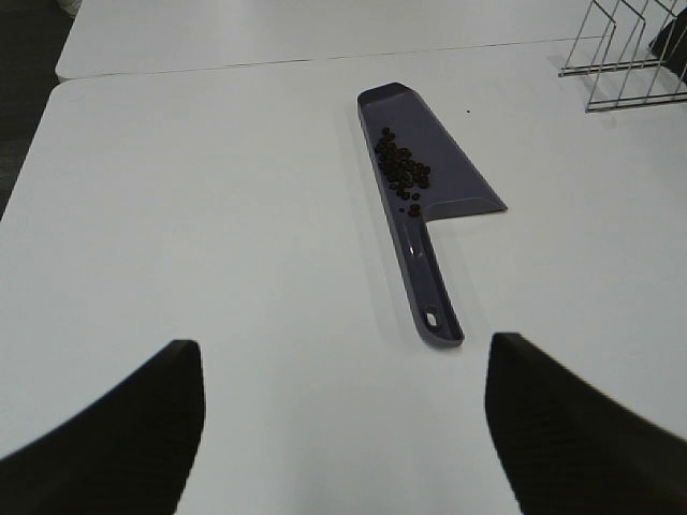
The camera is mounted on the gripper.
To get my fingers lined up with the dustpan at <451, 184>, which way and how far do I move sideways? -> 0.116 m right
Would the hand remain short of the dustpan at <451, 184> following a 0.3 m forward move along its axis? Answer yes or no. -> yes
